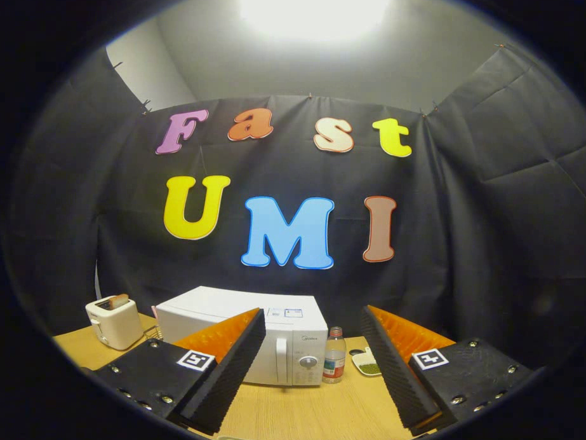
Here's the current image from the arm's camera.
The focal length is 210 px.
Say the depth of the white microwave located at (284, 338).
I'd estimate 14.1 inches.
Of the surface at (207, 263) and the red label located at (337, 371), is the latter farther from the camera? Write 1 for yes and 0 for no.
0
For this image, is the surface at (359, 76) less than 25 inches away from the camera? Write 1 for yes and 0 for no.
0
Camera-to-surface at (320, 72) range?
I'd say 53.8 inches.
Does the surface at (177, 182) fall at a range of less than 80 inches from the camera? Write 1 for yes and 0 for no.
1
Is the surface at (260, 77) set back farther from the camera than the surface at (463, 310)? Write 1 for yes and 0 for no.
1
